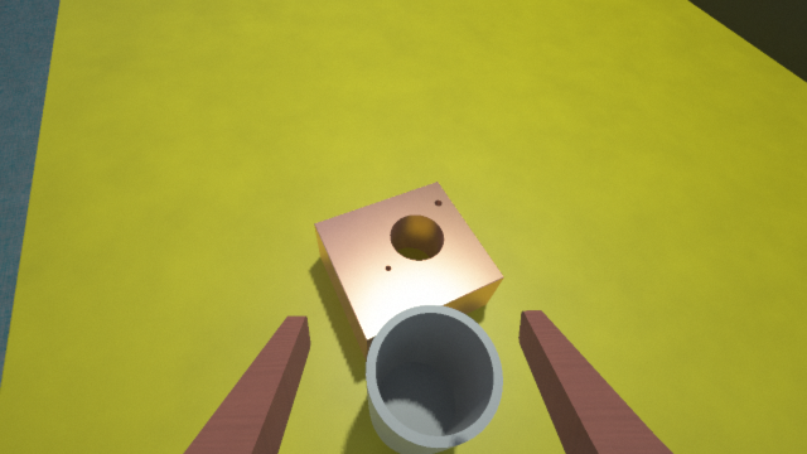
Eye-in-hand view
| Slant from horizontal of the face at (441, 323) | 89° |
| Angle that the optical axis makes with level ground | 56° |
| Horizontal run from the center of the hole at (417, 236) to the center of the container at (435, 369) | 0.094 meters |
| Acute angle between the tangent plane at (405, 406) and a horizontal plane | 0° |
